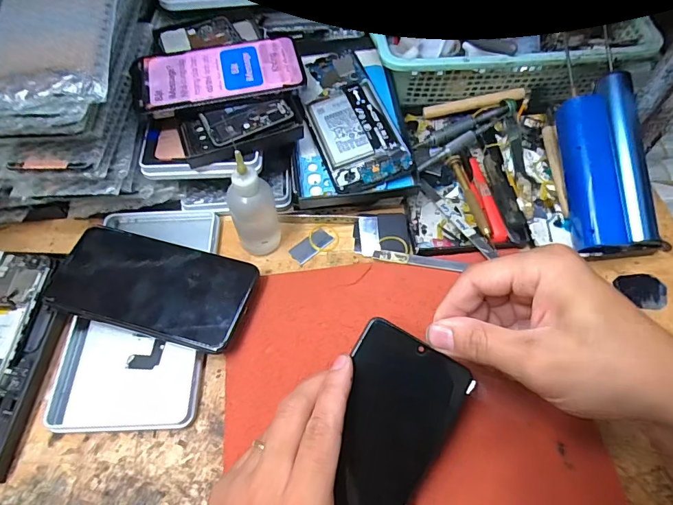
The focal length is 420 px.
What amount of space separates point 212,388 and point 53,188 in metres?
0.200

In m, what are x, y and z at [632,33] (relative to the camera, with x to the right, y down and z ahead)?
(0.290, -0.214, 0.411)

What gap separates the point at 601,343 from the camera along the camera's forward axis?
0.651ft

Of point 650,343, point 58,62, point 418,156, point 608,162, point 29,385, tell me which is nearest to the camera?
point 650,343

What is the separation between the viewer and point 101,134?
1.059 feet

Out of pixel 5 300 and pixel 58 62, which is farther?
pixel 5 300

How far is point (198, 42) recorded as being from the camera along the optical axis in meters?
0.390

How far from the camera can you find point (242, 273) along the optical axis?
33.0 cm

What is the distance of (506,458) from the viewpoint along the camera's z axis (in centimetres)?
28.0

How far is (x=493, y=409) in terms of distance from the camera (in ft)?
0.955

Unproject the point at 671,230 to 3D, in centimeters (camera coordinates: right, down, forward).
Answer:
(29.5, -2.0, 37.0)

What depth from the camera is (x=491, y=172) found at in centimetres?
38.6

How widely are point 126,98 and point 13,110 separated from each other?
0.095m

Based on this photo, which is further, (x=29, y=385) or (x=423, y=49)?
(x=423, y=49)

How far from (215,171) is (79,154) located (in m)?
0.100

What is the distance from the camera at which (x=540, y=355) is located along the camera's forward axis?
209 mm

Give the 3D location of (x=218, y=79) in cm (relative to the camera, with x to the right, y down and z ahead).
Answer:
(-9.8, -14.4, 35.0)

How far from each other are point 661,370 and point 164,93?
374 mm

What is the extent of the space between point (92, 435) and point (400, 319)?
23.7 cm

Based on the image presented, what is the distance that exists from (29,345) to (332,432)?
0.246 m

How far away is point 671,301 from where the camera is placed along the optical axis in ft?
1.106

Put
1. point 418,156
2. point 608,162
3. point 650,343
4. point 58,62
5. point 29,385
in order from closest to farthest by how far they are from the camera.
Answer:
point 650,343 → point 58,62 → point 29,385 → point 608,162 → point 418,156

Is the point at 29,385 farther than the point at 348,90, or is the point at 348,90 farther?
the point at 348,90
